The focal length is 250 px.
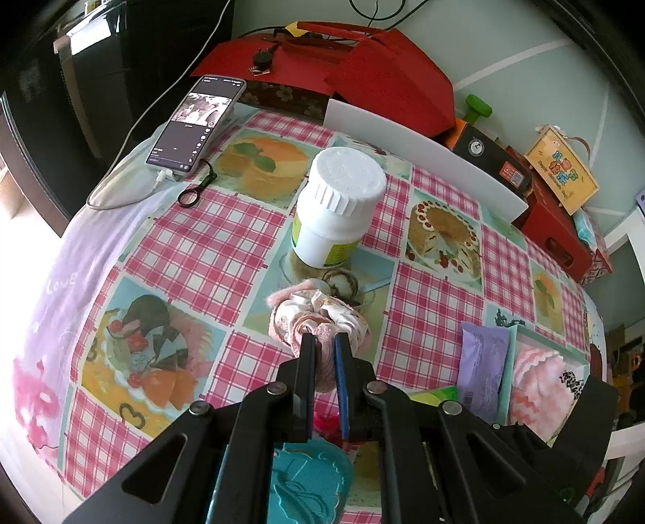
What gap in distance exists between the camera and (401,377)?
0.196 meters

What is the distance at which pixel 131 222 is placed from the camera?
7.90 inches

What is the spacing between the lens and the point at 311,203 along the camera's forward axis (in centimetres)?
15.9

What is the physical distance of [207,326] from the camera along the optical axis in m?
0.184

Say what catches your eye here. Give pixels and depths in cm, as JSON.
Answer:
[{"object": "phone", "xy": [198, 121], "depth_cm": 23.7}, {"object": "white board", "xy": [423, 153], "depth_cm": 34.3}, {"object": "white bottle", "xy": [341, 202], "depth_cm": 14.3}]

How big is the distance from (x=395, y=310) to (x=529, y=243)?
1.095 ft

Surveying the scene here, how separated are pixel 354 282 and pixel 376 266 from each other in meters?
0.031

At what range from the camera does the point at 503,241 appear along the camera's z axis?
30.4 cm

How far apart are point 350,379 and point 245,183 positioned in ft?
0.775

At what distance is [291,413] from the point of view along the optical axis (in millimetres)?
71

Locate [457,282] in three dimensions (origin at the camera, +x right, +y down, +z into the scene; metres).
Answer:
(0.155, 0.006, 0.252)

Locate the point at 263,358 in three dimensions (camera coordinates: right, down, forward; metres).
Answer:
(-0.046, 0.063, 0.184)

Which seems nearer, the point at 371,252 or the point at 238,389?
the point at 238,389

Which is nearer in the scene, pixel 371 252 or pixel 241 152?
pixel 371 252

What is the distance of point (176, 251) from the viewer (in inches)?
7.89

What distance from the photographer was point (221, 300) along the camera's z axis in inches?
7.70

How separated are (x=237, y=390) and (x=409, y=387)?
14.5 cm

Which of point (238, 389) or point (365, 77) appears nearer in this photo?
point (238, 389)
